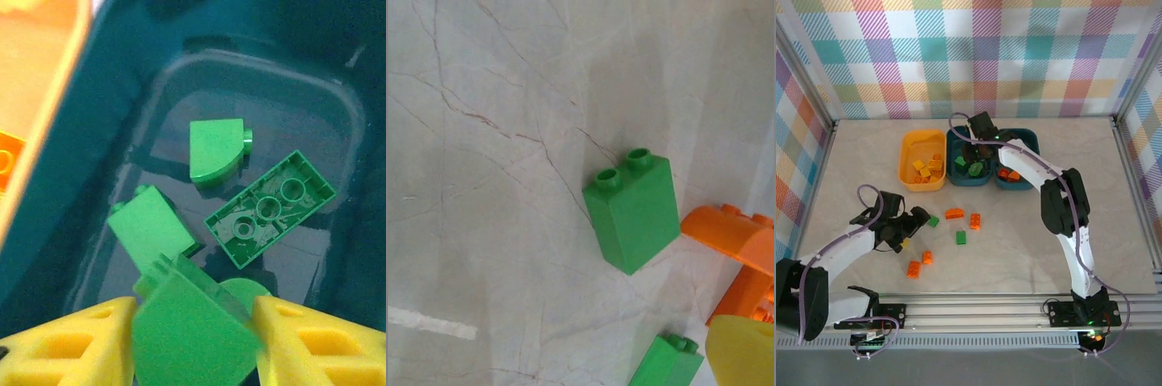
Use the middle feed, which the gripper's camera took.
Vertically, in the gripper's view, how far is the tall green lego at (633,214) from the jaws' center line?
Up: 0.6 inches.
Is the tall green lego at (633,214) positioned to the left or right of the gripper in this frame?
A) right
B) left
A) right
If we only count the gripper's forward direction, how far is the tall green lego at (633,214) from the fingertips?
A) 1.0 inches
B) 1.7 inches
B) 1.7 inches
